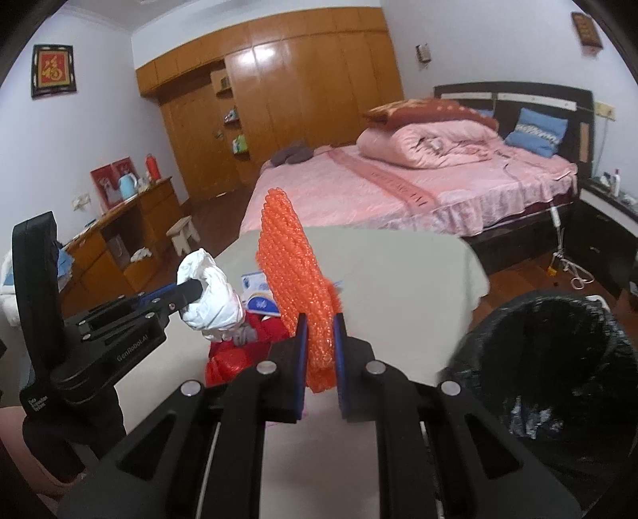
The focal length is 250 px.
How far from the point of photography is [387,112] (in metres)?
0.94

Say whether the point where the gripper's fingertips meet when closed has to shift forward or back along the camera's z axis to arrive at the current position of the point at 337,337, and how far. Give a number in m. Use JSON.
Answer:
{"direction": "back", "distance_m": 0.029}

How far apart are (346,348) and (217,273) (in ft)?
0.43

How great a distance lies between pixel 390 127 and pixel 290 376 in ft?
3.94

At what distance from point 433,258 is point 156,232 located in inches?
88.32

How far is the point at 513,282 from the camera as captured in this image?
90.3 cm

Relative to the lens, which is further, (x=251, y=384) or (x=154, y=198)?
(x=154, y=198)

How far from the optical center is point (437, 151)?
39.75 inches

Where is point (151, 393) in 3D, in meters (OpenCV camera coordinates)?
(-0.263, 0.203, 0.270)

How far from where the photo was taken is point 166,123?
287.1cm

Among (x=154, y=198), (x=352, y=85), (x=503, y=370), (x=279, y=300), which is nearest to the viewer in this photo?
(x=279, y=300)

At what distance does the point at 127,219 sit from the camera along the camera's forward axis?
1.57m

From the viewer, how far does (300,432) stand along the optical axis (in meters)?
0.21

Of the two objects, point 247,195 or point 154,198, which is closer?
point 154,198

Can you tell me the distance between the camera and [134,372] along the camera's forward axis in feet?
1.01

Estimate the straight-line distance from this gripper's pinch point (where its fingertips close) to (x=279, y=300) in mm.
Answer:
35

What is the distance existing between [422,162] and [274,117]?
98.78 inches

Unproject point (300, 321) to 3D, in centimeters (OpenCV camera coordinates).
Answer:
(-0.9, 2.7, 10.9)

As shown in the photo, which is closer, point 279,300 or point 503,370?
point 279,300

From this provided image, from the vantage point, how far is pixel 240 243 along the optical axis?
63.6 cm

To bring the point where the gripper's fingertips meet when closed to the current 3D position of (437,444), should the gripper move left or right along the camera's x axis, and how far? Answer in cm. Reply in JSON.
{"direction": "right", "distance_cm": 3.4}

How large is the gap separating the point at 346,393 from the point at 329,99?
11.356ft

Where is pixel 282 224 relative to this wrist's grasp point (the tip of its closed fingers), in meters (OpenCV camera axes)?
(-0.026, -0.061, 0.028)

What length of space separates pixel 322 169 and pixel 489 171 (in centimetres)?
93.9

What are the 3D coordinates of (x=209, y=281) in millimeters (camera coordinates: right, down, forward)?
(-85, 15, 175)

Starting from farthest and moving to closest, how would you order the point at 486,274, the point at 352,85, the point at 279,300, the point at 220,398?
the point at 352,85, the point at 486,274, the point at 279,300, the point at 220,398

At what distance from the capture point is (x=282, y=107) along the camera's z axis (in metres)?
2.72
